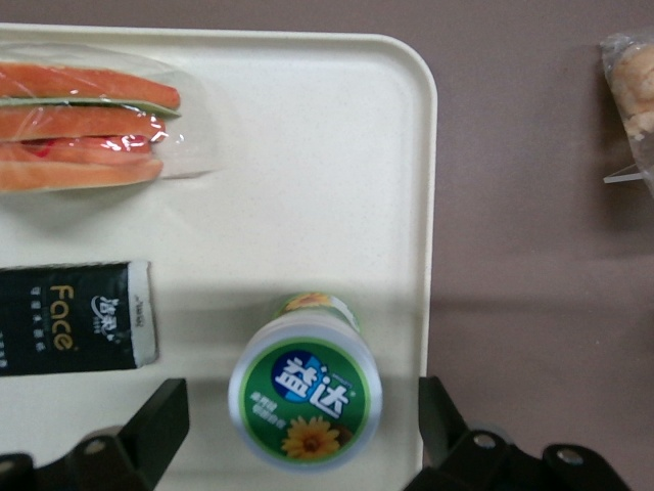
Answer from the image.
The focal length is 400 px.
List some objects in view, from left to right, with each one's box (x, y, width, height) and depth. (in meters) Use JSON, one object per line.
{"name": "white plastic tray", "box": [0, 25, 436, 466], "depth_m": 0.213}
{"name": "black tissue packet", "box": [0, 261, 157, 115], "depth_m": 0.188}
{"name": "packaged sandwich", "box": [0, 44, 214, 148], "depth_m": 0.157}
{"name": "green white gum bottle", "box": [228, 293, 154, 180], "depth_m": 0.134}

